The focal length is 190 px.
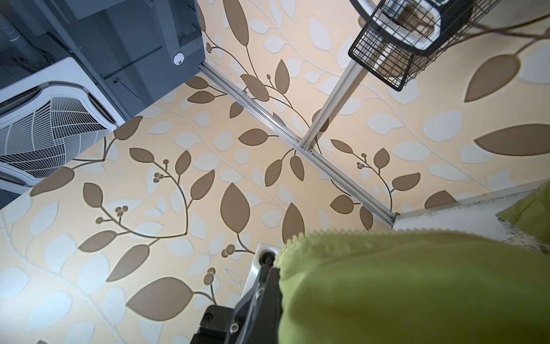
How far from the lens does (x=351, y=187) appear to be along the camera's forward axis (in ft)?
2.417

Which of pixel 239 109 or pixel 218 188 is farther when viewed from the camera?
pixel 239 109

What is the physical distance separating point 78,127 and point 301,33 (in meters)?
2.092

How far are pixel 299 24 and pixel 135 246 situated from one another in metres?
0.697

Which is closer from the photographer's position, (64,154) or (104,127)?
(64,154)

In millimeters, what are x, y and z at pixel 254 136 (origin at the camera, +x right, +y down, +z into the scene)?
(-105, -115, 753)

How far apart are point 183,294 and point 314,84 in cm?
65.4

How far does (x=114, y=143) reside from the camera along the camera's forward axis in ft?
2.035

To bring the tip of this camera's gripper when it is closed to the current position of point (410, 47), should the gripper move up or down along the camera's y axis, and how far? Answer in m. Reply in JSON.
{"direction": "up", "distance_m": 0.185}

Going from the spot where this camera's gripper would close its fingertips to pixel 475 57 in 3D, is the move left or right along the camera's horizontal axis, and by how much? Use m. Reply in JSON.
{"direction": "right", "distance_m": 0.324}

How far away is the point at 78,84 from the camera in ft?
4.837

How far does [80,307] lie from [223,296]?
1.094 ft

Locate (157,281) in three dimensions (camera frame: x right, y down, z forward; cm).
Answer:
(-33.8, 29.0, 51.9)

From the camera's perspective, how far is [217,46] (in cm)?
68.9

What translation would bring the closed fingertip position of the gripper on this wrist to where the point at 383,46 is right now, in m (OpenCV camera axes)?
(0.130, -0.194, 0.151)

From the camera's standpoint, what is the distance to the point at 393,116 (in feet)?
1.555

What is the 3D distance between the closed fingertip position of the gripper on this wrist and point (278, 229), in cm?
56.9

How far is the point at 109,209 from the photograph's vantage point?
55.3cm

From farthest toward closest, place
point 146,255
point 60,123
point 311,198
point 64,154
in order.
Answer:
point 64,154 → point 60,123 → point 311,198 → point 146,255

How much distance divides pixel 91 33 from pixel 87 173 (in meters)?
2.423

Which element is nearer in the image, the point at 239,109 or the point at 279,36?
the point at 279,36

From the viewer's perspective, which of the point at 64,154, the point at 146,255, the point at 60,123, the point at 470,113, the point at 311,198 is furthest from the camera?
the point at 64,154

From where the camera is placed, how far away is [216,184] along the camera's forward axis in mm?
650

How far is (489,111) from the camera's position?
35.7cm

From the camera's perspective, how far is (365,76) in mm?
448

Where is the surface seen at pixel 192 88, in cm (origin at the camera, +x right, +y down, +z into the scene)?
(-35.4, -29.4, 76.5)

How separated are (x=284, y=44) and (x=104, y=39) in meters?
2.750
